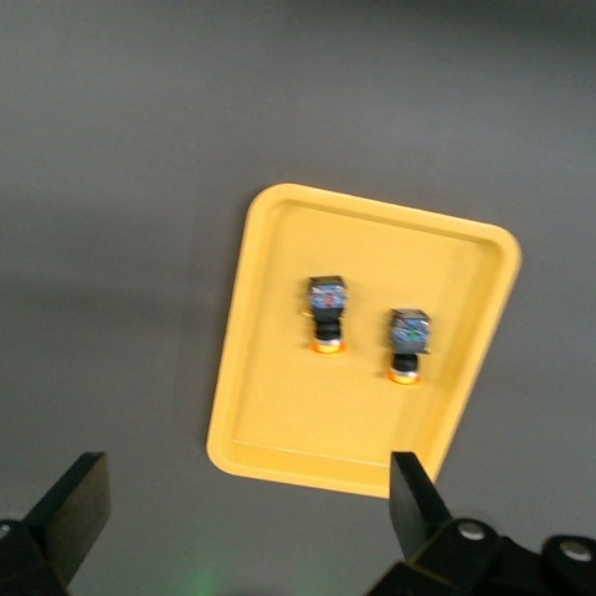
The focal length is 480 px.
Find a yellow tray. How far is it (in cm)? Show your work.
Location: (302, 416)
Edges: (229, 322), (477, 371)
Size in the image = √((477 − 229)² + (371 − 322)²) = 253 px
Real size ≈ 26.6 cm
Distance from the camera = focal length × real size ÷ size in the image = 480 × 26.6 ÷ 253 = 50.5 cm
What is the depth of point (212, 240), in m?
0.48
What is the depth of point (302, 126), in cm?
44.7
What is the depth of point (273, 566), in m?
0.64
